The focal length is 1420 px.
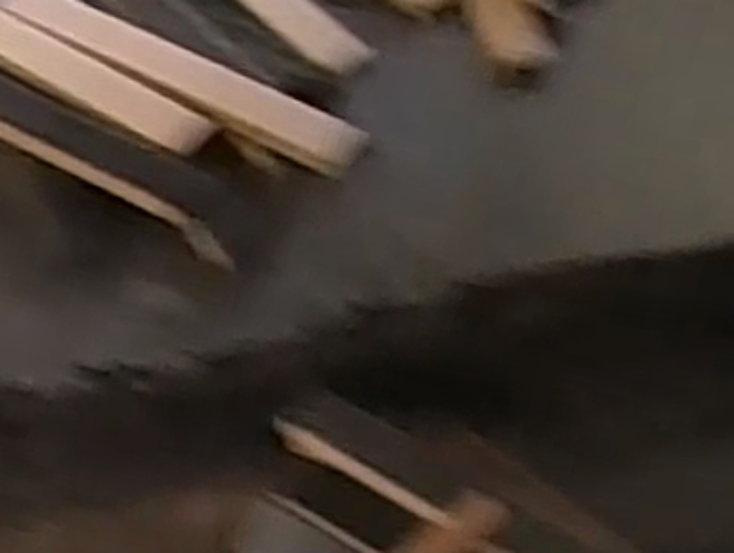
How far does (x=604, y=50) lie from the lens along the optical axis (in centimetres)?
67.1

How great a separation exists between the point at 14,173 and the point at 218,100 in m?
0.084

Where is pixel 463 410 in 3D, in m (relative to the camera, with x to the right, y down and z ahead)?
(0.037, 0.051, 0.539)

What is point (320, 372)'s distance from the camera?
52.1 cm

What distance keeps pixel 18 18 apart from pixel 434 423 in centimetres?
24.7

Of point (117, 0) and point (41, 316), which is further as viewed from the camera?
point (117, 0)

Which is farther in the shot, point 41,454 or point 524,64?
point 524,64

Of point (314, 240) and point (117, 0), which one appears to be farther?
point (117, 0)

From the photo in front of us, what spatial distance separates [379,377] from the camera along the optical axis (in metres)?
0.526

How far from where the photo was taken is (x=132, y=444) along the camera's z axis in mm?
524

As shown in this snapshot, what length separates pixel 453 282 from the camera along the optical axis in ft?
1.726

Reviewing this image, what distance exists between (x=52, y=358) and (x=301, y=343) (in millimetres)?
88

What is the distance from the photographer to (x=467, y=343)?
531 mm

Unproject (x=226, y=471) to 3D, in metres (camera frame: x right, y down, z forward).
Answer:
(-0.053, 0.074, 0.537)

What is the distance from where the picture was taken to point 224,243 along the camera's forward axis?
53.0cm

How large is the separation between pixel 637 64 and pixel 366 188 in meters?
0.182

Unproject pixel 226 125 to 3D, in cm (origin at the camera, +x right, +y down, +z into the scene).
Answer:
(-5.5, -5.9, 56.8)

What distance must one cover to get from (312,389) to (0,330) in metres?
0.114

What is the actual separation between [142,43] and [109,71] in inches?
0.78

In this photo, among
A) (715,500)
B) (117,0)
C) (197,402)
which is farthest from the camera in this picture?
(117,0)

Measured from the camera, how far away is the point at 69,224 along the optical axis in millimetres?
542

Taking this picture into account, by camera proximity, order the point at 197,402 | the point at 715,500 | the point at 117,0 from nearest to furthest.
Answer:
the point at 197,402
the point at 715,500
the point at 117,0

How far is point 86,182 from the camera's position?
1.818 ft
